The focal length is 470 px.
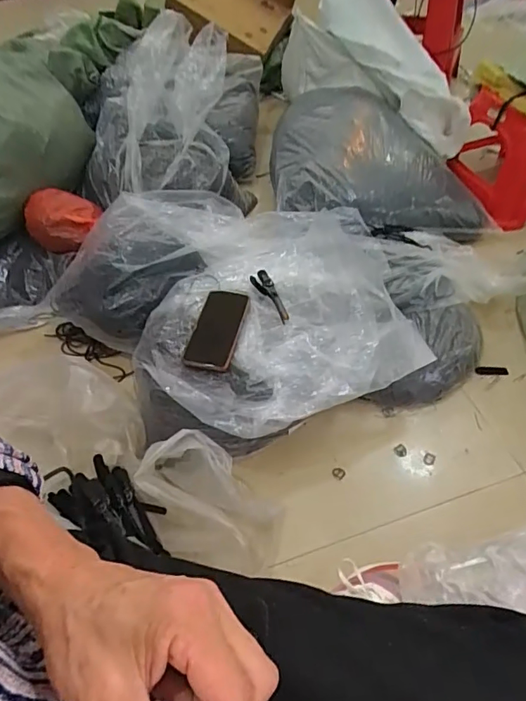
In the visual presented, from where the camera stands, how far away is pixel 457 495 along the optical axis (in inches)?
31.11

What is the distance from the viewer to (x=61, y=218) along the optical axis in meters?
1.054

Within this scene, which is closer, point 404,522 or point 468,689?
point 468,689

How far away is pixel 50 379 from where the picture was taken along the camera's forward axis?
0.789 metres

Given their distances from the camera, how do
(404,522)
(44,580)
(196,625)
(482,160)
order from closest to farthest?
(196,625) → (44,580) → (404,522) → (482,160)

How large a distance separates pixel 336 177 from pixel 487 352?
0.531 metres

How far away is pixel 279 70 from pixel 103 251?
1.401 metres

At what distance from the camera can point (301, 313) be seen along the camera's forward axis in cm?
82.8

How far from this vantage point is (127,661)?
195mm

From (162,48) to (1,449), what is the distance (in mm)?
1297

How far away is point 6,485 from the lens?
258mm

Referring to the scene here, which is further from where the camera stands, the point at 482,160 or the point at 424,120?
the point at 482,160

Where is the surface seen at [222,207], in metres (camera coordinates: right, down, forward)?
(-0.089, -0.317, 1.051)

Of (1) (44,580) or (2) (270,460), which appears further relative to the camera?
(2) (270,460)

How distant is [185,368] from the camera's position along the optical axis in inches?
30.14

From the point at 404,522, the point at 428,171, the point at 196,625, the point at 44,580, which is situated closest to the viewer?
the point at 196,625

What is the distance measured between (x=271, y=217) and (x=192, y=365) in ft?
1.349

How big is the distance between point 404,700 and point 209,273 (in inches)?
28.42

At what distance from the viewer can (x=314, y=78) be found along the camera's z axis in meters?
1.679

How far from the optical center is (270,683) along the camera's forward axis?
0.205 metres

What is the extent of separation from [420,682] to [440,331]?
70.8cm

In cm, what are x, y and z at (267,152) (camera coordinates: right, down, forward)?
(1.5, -61.4, 147.1)

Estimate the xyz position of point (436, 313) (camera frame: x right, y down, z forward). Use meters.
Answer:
(0.334, -0.072, 0.915)
